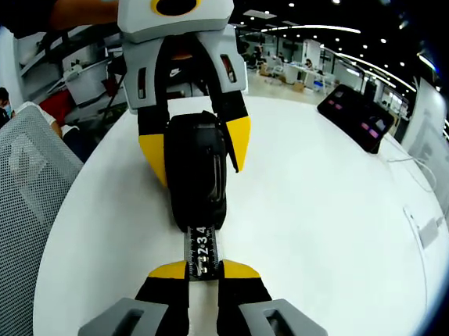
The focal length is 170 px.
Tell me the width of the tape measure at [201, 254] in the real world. Maybe 25 mm.
